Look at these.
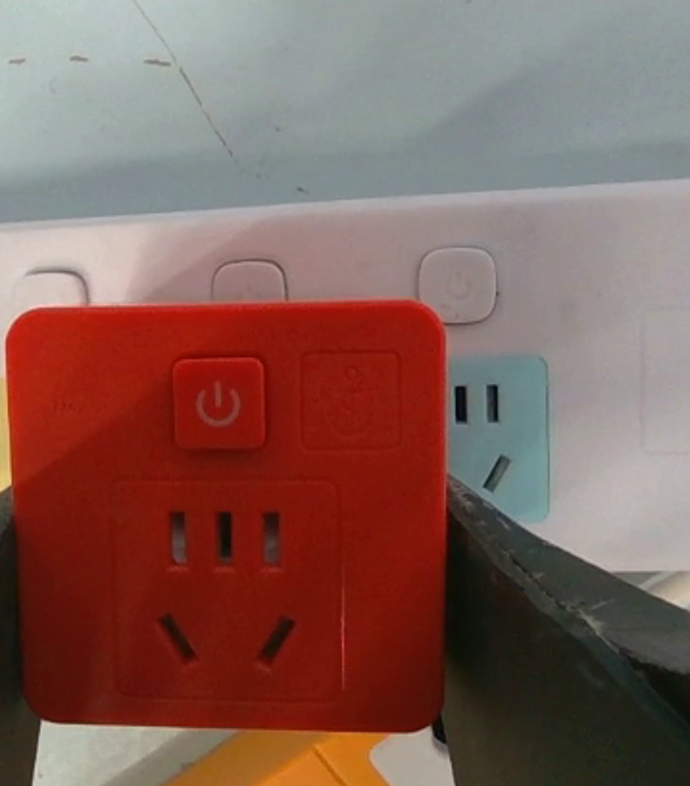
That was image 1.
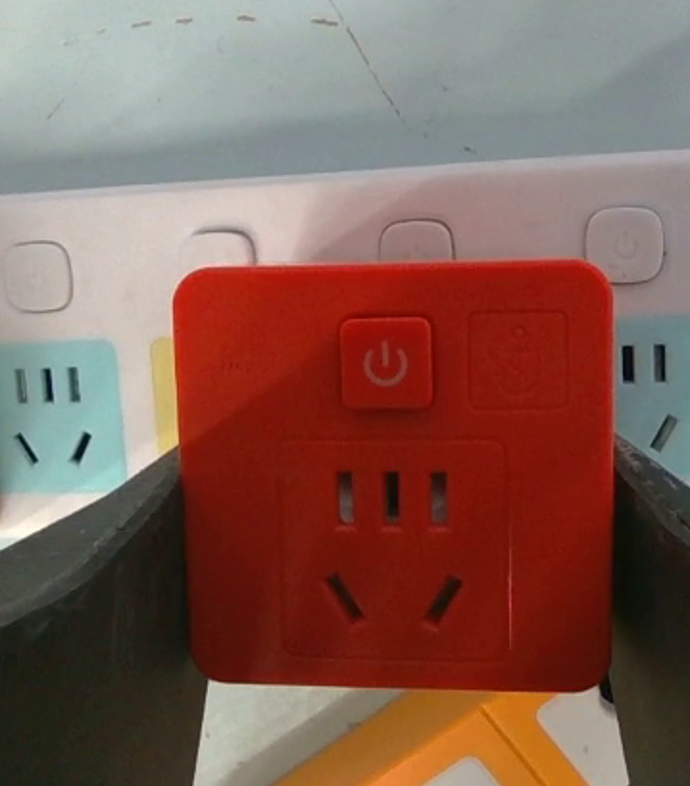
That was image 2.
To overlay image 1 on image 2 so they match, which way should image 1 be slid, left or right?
right
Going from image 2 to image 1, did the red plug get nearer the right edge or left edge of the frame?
left edge
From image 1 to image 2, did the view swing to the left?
yes
